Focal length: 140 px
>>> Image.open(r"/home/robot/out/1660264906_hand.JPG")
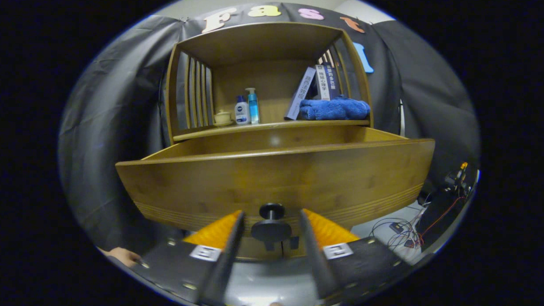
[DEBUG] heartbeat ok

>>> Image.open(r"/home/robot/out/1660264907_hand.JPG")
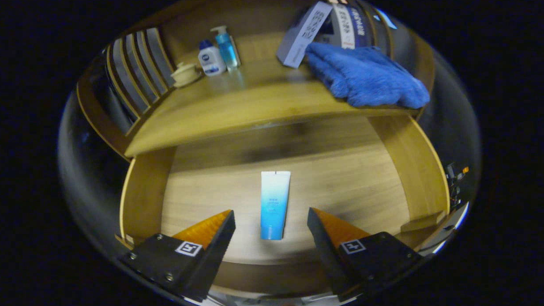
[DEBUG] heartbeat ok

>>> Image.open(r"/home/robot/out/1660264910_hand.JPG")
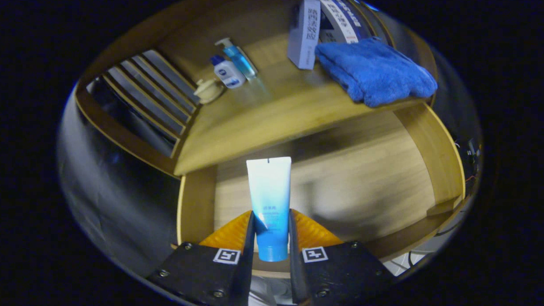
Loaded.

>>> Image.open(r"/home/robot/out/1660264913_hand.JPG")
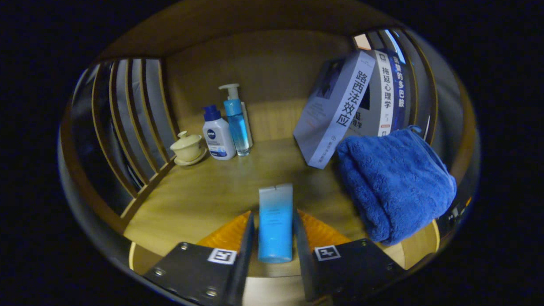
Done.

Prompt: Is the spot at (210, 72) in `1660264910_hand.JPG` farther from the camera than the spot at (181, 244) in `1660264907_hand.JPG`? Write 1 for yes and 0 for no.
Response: 1

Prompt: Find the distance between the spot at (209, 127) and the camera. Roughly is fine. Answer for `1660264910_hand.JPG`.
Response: Around 303 mm

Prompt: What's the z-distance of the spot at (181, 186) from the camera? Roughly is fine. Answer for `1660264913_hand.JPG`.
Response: Around 235 mm

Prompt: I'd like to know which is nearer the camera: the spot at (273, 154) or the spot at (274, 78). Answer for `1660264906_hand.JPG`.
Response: The spot at (273, 154)

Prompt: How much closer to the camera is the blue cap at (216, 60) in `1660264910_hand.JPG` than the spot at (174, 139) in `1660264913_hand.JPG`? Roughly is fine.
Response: 58 mm

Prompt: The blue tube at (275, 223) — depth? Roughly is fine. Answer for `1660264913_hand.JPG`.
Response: Around 122 mm

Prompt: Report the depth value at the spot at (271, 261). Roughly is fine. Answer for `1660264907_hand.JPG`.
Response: Around 170 mm

